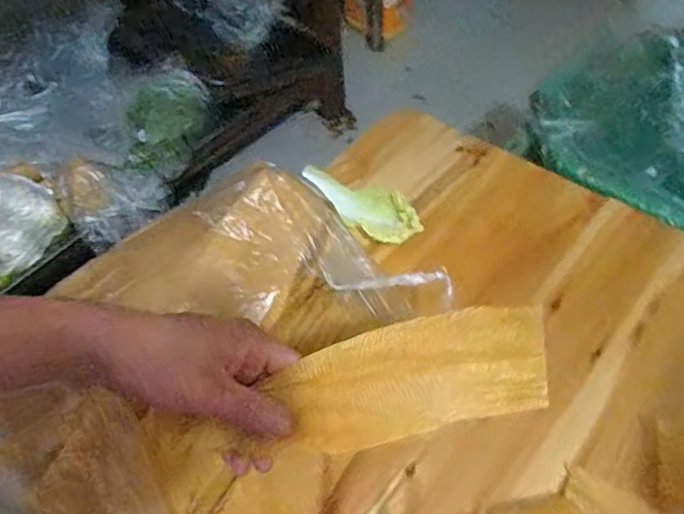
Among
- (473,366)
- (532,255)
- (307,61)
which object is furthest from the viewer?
(307,61)

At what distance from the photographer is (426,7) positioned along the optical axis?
6.823 ft

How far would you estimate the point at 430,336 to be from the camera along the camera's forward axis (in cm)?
38.1

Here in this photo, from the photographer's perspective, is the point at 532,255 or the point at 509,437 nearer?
the point at 509,437

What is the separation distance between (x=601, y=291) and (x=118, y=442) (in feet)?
1.848

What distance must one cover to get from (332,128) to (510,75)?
80.0 centimetres

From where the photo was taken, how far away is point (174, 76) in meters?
1.348

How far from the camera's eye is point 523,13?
7.222 ft

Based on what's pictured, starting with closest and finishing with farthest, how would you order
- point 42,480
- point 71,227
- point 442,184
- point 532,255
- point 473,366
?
1. point 473,366
2. point 42,480
3. point 532,255
4. point 442,184
5. point 71,227

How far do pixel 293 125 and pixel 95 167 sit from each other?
25.33 inches

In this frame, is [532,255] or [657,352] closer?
[657,352]

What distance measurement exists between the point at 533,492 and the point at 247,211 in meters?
0.396

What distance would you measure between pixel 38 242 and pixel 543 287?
3.297 ft

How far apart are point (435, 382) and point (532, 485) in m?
0.290

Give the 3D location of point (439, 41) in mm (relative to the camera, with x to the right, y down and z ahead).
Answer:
(350, -774, 2130)

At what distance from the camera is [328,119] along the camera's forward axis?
5.858 ft

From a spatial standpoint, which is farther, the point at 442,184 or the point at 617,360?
the point at 442,184

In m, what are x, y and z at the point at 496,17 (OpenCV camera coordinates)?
(0.575, -0.890, 2.207)

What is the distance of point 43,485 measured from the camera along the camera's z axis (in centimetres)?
49.8

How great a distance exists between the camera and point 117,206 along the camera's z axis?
1237mm

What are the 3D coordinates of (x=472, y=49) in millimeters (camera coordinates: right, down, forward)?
(472, -751, 2150)

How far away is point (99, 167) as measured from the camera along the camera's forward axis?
122.4cm

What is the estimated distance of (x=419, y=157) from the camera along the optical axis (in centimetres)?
88.5
